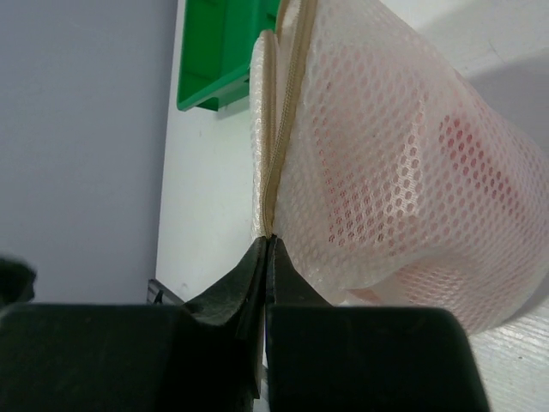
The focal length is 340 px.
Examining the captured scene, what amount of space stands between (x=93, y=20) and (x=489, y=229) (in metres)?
0.887

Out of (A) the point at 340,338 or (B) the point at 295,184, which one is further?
(B) the point at 295,184

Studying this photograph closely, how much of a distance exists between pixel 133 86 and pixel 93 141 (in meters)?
0.161

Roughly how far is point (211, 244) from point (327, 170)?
1.379 ft

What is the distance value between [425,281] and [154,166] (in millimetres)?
763

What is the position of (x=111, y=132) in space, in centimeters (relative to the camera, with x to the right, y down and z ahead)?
(-38.8, -16.3, 76.5)

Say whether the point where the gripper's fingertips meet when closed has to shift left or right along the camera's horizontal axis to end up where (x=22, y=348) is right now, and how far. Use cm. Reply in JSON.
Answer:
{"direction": "left", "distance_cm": 1.9}

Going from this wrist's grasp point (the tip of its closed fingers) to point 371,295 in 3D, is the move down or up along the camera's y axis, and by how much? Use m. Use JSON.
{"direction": "down", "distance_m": 0.031}

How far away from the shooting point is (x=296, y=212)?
0.476 ft

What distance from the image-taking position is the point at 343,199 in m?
0.151

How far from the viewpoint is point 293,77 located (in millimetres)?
130

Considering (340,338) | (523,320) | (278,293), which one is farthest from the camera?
(523,320)

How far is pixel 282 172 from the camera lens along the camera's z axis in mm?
139

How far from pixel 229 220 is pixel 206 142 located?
0.553 feet

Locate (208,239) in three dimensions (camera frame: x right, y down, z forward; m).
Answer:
(-0.118, 0.057, 0.549)

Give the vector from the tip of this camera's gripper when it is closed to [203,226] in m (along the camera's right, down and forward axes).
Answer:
(-0.126, 0.019, 0.421)

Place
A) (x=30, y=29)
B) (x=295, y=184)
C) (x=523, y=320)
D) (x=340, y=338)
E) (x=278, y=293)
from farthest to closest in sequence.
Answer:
(x=30, y=29) > (x=523, y=320) > (x=295, y=184) > (x=278, y=293) > (x=340, y=338)

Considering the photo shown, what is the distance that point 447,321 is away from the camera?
0.111 ft

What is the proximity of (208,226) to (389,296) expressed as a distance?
1.361ft

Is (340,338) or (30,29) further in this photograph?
(30,29)

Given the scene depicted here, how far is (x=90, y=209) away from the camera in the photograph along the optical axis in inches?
29.22

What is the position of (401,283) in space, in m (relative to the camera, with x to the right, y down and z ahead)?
(0.063, 0.042, 0.176)

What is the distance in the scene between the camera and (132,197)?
792 millimetres

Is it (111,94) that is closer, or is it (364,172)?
(364,172)

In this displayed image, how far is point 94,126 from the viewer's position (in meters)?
0.745

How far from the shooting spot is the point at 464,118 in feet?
0.492

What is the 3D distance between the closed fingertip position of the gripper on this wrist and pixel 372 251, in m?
0.048
